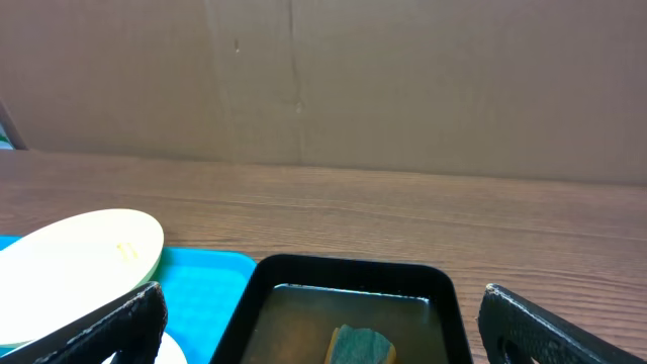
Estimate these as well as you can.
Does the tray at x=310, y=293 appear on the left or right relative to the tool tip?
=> Left
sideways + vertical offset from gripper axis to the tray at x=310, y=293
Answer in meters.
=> Left 0.011 m, down 0.177 m
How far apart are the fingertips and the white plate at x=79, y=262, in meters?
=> Roughly 0.404 m
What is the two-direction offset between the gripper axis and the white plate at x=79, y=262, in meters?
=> Left 0.283 m, down 0.173 m
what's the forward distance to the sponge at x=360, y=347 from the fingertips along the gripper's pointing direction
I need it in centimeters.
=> Roughly 11.5 cm
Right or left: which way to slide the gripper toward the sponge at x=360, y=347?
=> Right
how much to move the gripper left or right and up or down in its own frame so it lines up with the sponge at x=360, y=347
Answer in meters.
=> Right 0.032 m, down 0.164 m
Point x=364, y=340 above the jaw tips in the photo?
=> No
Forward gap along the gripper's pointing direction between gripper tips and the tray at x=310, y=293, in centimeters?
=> Roughly 19.0 cm
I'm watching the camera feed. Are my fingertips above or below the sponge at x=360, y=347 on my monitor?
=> Above
